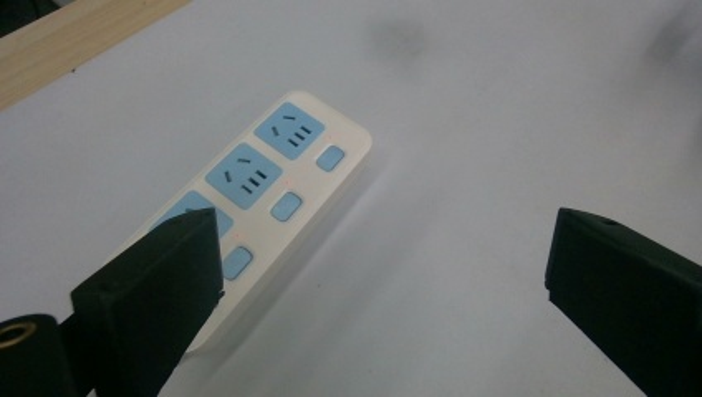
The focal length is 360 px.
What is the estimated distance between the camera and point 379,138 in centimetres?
26.9

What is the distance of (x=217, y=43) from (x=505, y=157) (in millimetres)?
246

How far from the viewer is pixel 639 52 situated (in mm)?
332

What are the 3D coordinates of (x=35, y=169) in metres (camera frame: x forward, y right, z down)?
(0.236, -0.209, -0.019)

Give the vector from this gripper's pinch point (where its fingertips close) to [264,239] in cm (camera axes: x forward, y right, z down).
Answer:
(8.6, -5.8, 1.5)

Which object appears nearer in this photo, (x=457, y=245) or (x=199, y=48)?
(x=457, y=245)

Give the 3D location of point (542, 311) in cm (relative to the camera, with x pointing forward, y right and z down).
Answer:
(22.5, 12.0, 7.1)

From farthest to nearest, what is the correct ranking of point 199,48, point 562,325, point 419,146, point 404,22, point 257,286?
point 404,22
point 199,48
point 419,146
point 562,325
point 257,286

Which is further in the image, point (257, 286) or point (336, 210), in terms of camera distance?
point (336, 210)

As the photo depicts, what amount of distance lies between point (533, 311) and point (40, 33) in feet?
1.365

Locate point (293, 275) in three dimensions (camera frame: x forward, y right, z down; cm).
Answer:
(22.2, -3.5, 4.7)

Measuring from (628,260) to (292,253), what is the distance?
175 millimetres

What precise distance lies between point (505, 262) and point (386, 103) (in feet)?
0.478

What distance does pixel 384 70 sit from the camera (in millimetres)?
296

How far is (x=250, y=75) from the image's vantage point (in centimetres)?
28.2

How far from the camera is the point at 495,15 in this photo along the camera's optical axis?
0.335 metres

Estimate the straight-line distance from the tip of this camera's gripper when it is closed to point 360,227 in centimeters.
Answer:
12.5

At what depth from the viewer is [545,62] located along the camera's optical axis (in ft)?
1.038

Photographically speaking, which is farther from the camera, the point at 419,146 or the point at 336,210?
the point at 419,146

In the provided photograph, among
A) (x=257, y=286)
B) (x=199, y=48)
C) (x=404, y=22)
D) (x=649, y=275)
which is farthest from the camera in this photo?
(x=404, y=22)

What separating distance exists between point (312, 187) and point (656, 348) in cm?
17.2

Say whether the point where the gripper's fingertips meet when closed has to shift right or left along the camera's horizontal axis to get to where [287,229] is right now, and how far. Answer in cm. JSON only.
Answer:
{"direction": "left", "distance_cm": 4.6}

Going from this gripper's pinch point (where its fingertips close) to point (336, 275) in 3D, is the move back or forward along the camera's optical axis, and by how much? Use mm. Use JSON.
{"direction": "forward", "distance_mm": 111}

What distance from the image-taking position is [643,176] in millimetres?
275

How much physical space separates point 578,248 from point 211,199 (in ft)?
0.595

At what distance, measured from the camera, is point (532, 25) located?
0.334 metres

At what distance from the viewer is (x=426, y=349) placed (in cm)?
21.0
